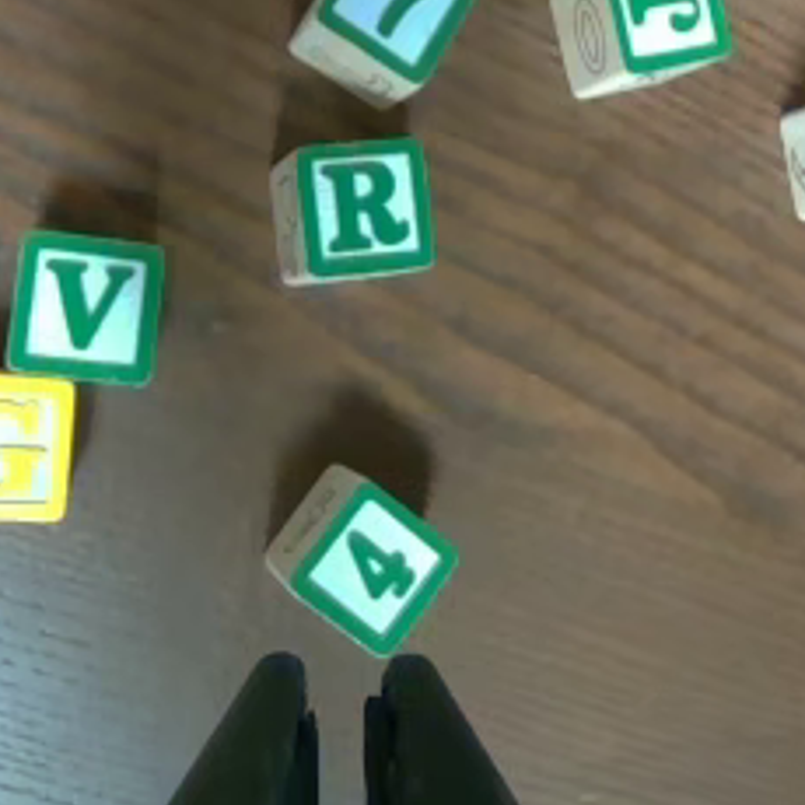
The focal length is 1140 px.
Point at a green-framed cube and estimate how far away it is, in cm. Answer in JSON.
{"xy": [89, 278], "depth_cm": 24.2}
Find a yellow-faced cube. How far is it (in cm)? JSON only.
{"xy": [1, 418], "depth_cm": 23.7}
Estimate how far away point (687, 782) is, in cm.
30.8
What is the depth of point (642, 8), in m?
0.273
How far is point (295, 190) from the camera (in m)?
0.259
